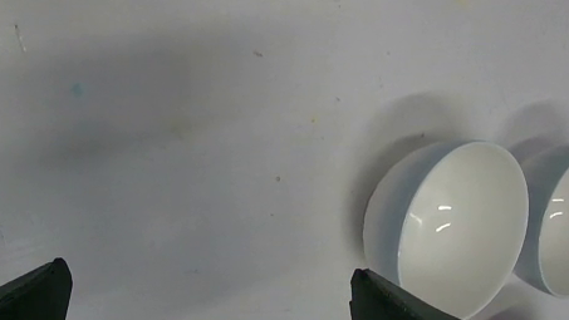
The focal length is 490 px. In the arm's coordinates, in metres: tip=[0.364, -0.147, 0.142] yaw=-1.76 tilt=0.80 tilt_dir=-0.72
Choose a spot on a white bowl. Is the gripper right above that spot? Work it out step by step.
White bowl: at (446, 216)
Spot straight below the gripper: (107, 207)
Error right in the picture ~ 0.236 m
Error up in the picture ~ -0.022 m
Picture right, in the arm's axes = (cos(yaw), sin(yaw)) = (cos(-1.76), sin(-1.76)) = (-0.188, -0.982)
Picture up, in the arm's axes = (-sin(yaw), cos(yaw)) = (0.982, -0.188)
Move = error right * picture right + error up * picture up = 0.236 * (-0.188, -0.982) + (-0.022) * (0.982, -0.188) = (-0.066, -0.228) m
New position = tip + move = (0.364, -0.147) + (-0.066, -0.228) = (0.298, -0.375) m
Length of the move = sqrt((-0.066)**2 + (-0.228)**2) = 0.237 m
Lined up (within 0.02 m)? 0.237 >= 0.02, so no
